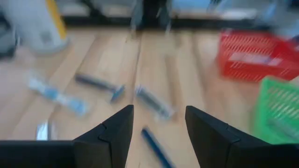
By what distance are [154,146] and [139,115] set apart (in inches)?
2.39

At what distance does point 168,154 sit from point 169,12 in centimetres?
43.4

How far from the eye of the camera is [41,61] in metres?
0.363

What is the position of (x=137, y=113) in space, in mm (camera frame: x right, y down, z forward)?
(-19, 49, 265)

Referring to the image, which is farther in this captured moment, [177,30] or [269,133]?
[177,30]

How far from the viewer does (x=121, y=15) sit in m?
0.521

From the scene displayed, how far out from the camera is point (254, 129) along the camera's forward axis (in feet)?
0.743

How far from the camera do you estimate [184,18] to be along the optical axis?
20.58 inches

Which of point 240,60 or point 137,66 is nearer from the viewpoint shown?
point 240,60

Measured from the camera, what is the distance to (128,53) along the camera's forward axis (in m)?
0.392

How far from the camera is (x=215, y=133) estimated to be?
2.68 inches

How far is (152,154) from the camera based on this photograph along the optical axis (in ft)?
0.709

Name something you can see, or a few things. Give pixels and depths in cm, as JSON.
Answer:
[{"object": "razor", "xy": [100, 85], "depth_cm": 30.2}]

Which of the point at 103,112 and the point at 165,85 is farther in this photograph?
the point at 165,85

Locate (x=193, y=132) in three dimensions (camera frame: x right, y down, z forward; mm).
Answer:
(27, 29, 91)

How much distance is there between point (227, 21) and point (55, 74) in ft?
1.756

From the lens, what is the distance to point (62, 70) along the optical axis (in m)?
0.342

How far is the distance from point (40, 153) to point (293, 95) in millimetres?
329
